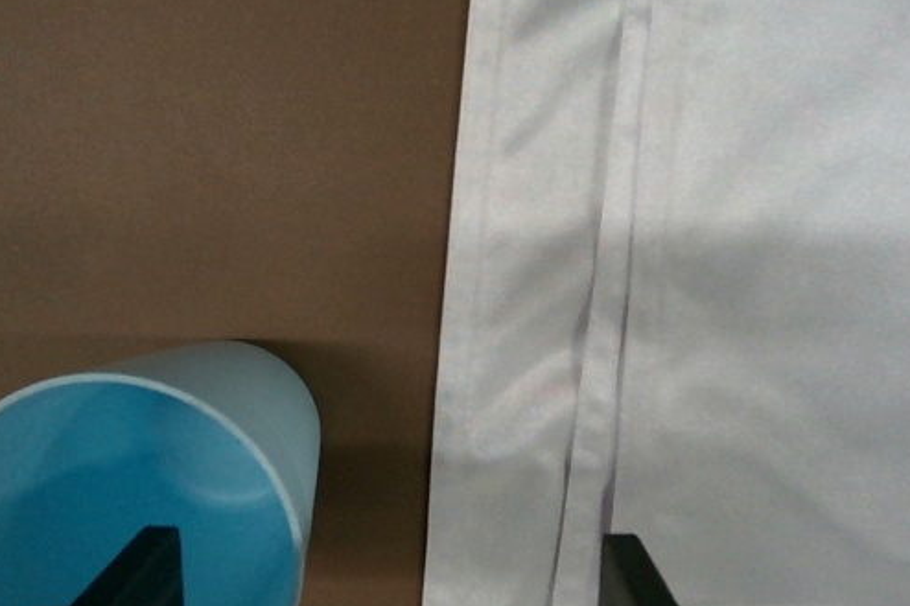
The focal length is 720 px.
finger alignment to the blue cup at <196, 439> = 6.5 centimeters left and 1.2 centimeters up
hand-frame displacement to the cloth at <732, 301> = 9.9 centimeters right, 5.6 centimeters up and 5.6 centimeters forward
the blue cup at <196, 439> along-axis offset from the gripper tips = 6.0 centimeters
